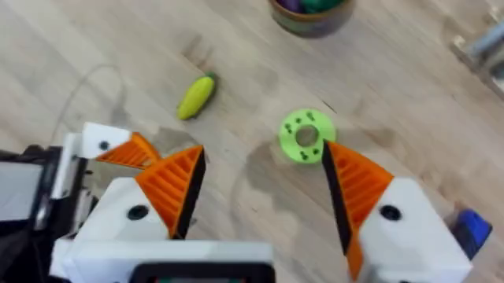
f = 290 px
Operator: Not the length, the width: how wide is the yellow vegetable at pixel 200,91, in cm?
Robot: approx. 3.5 centimetres
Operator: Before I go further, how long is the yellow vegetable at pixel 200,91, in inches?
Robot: approx. 3.6 inches
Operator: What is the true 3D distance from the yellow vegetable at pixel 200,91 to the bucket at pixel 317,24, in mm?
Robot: approx. 207 millimetres
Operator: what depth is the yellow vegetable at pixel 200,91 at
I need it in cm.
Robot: approx. 46.4 centimetres
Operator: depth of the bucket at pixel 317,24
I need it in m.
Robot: approx. 0.428 metres
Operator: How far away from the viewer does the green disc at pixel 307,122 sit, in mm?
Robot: approx. 456 millimetres
